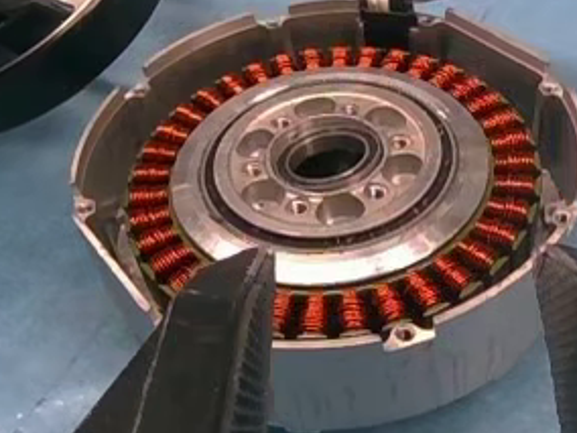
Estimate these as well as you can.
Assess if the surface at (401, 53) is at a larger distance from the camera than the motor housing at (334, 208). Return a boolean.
true
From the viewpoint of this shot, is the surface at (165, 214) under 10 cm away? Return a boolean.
false
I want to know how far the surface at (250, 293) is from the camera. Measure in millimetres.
83 mm
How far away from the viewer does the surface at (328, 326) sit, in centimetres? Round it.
13 cm
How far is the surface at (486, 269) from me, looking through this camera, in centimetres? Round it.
13 cm
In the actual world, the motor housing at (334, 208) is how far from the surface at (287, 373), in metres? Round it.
0.03 m
